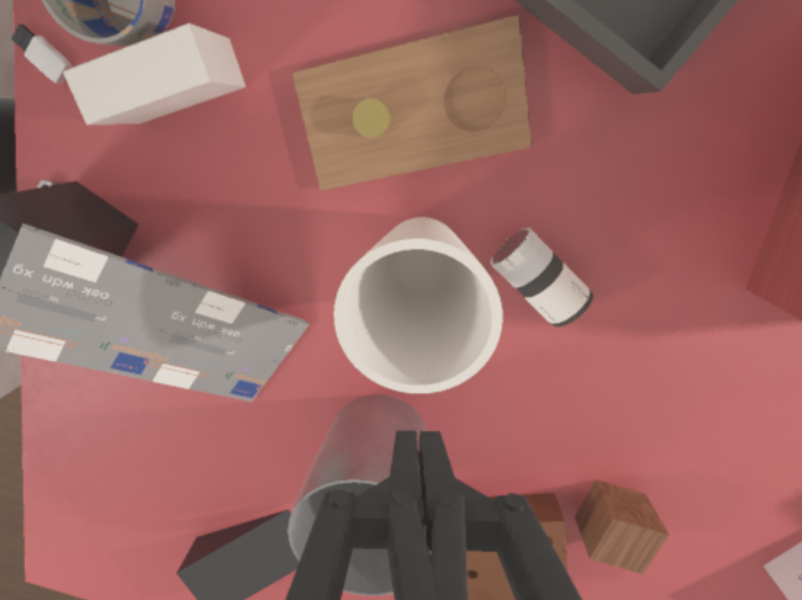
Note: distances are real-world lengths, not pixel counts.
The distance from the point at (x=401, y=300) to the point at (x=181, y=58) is 7.4 inches.
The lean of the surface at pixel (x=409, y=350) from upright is 6 degrees.
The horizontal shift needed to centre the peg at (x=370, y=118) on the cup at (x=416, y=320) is 3.8 inches.
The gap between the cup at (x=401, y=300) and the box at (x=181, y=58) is 4.9 inches.
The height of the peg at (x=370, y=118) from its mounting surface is 0.6 inches.
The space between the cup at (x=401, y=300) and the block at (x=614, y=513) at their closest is 7.8 inches.
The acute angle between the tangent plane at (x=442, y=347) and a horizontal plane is 84 degrees.
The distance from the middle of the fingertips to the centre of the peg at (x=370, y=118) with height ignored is 3.8 inches.
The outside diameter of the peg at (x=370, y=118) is 0.9 inches.
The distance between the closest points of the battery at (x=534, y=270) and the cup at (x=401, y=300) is 0.7 inches.
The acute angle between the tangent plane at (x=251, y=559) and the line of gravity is 69 degrees.
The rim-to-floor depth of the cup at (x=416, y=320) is 4.3 inches.
